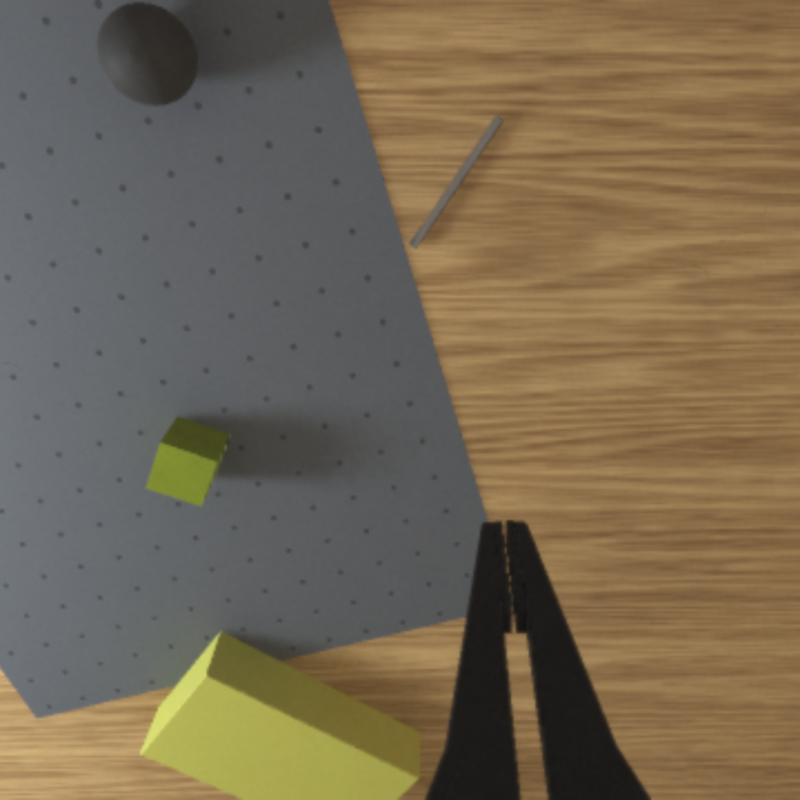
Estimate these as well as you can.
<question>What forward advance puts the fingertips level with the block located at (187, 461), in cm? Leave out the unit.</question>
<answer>21.7</answer>
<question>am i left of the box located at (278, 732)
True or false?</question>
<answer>false</answer>
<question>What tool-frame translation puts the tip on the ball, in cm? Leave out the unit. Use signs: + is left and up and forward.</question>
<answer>(13.0, 7.4, 21.4)</answer>
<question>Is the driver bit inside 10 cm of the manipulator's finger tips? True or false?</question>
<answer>false</answer>
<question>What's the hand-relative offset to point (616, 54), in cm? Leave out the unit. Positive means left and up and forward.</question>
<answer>(-6.8, 7.2, 25.9)</answer>
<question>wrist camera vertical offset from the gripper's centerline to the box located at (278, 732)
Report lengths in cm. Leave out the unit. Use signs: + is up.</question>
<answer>-31.0</answer>
